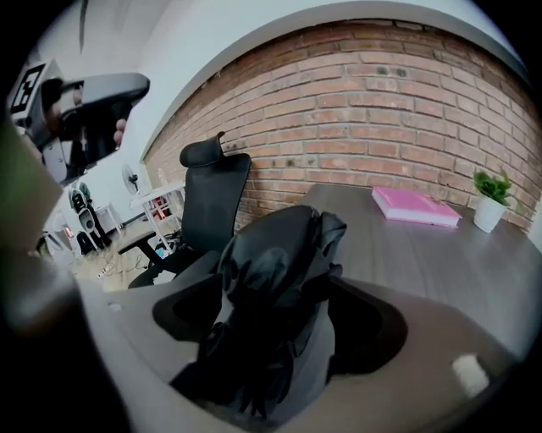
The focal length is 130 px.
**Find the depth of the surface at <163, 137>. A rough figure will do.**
44 inches

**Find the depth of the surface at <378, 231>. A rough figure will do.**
8 inches

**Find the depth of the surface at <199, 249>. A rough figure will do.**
26 inches

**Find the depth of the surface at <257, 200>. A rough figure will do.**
29 inches

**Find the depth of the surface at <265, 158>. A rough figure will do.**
23 inches

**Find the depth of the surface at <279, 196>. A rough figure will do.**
25 inches

